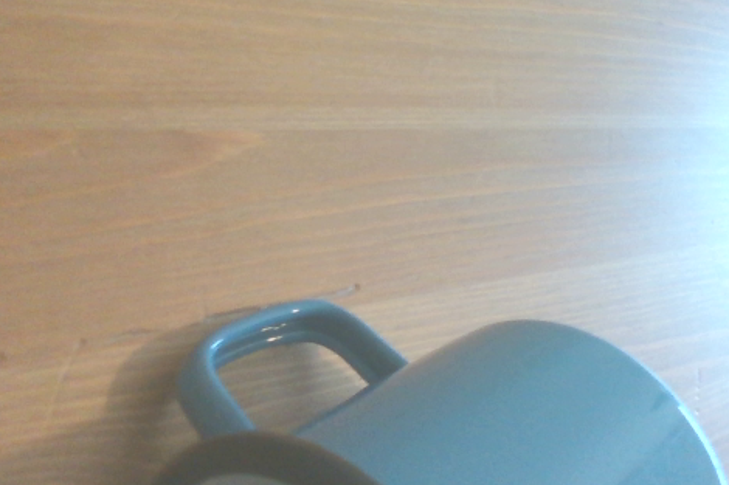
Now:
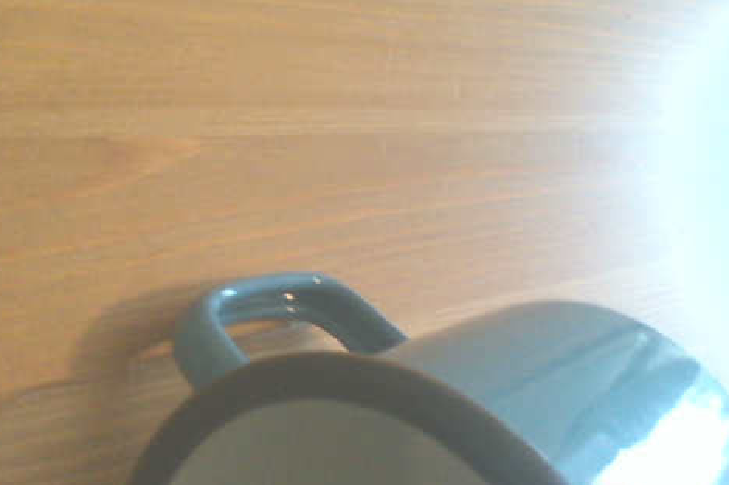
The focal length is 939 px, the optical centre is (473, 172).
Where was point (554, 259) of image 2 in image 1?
[583, 245]
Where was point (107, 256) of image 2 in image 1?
[184, 227]
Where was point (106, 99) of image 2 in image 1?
[184, 99]
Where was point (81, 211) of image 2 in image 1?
[163, 190]
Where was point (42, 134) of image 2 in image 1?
[132, 126]
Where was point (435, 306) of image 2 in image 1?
[468, 281]
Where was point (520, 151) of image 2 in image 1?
[551, 147]
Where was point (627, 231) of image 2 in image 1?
[656, 222]
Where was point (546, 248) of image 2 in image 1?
[575, 235]
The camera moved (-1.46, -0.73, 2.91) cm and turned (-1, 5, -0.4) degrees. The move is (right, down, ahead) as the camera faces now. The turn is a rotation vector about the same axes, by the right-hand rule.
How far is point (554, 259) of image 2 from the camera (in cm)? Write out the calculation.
In image 1: (583, 245)
Lens distortion: small
Without the rotation = (583, 245) rotated by (1, -5, 0.4) degrees = (500, 229)
Shift in x = 500 - 554 = -54 px
Pixels from centre = 500 - 473 = 27 px
Depth = (focal length · move right - pixels from centre · move ahead) / shift = (939 · (-1.46) - 27 · 2.91) / (-54) = (-1370.94 - 78.57) / (-54) = -1449.51 / (-54) = 26.8 cm
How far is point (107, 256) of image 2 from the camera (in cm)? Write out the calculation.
In image 1: (184, 227)
Lens distortion: small
Without the rotation = (184, 227) rotated by (1, -5, 0.4) degrees = (92, 210)
Shift in y = 210 - 256 = -46 px
Pixels from centre = 210 - 172 = 38 px
Depth = (focal length · move down - pixels from centre · move ahead) / shift = (939 · (-0.73) - 38 · 2.91) / (-46) = (-685.47 - 110.58) / (-46) = -796.05 / (-46) = 17.3 cm
